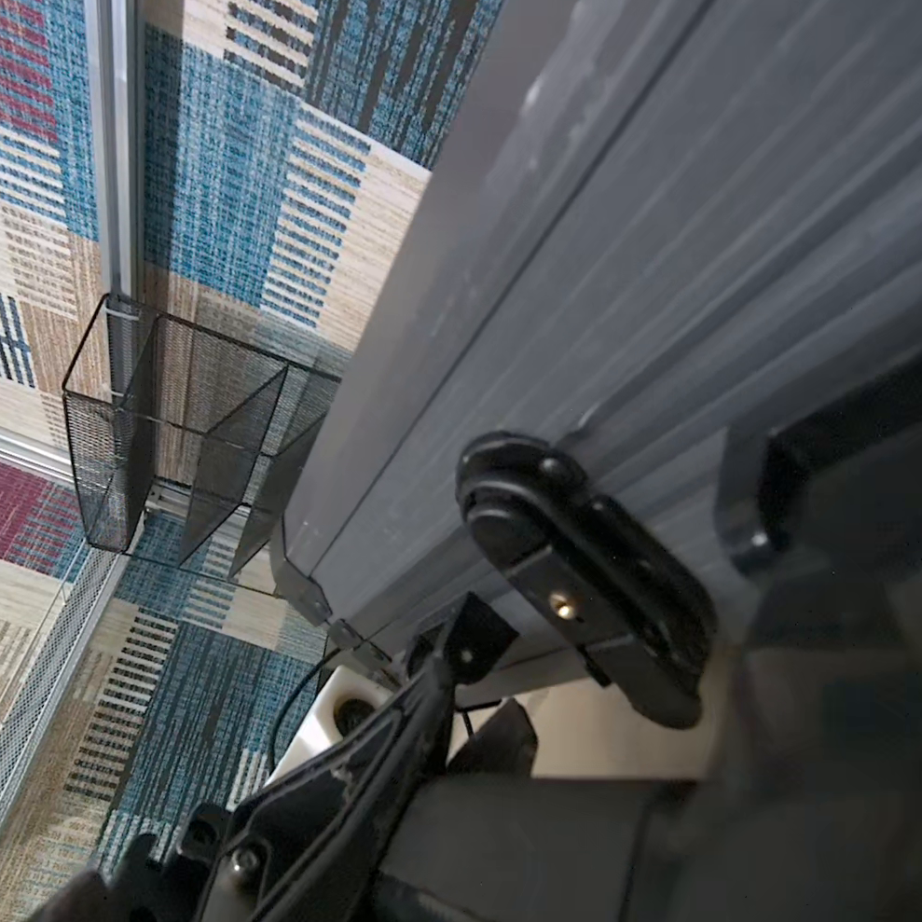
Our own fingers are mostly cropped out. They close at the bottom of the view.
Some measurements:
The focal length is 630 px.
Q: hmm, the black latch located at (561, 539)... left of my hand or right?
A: right
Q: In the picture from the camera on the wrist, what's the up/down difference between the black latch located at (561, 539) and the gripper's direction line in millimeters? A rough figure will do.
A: 41 millimeters up
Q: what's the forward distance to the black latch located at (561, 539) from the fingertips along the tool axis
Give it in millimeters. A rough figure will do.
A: 32 millimeters
